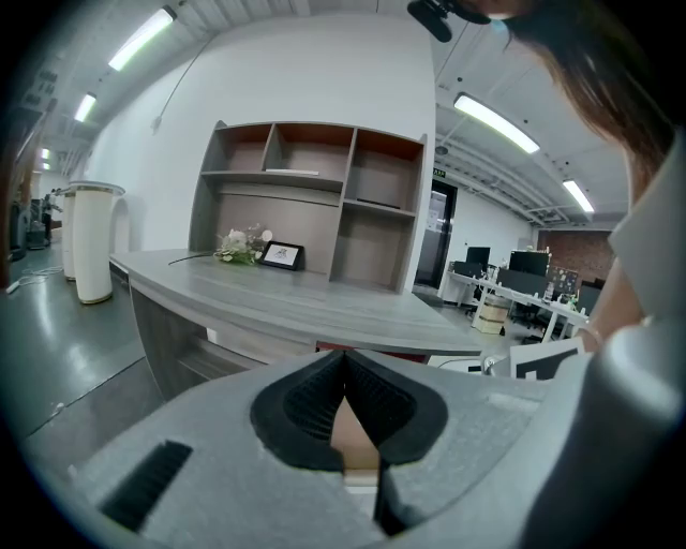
Q: In this picture, how far from the camera is the desk located at (x=267, y=295) (m)? Leave out the unit.
A: 0.312
Q: Please report the distance between the lens and the spot at pixel (x=474, y=171). (in m) Leave out the unit.
A: 2.559
Q: How far off is the desk located at (x=267, y=295) from the spot at pixel (x=427, y=263) (m)? Leave out the unit.
A: 3.850
